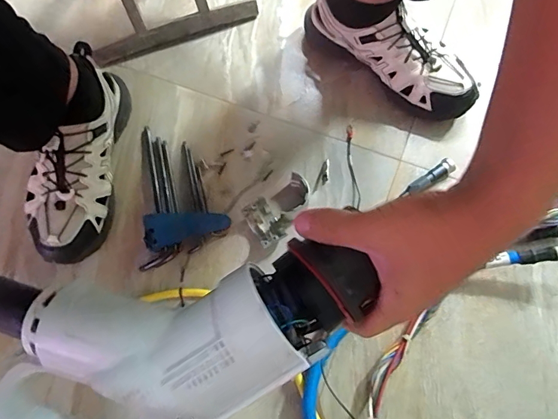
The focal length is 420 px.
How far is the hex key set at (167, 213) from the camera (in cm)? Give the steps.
Edges: (146, 126), (144, 271)
Physical size ≈ 19.4 cm
Size in pixels = √((146 − 144)² + (271 − 126)²) = 145 px
Depth = focal length × physical size ÷ size in pixels = 420 × 19.4 ÷ 145 = 56.2 cm
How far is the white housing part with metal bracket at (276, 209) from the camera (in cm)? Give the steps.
Edges: (251, 231), (309, 188)
Physical size ≈ 9.5 cm
Size in pixels = √((309 − 251)² + (231 − 188)²) = 72 px
Depth = focal length × physical size ÷ size in pixels = 420 × 9.5 ÷ 72 = 55.4 cm
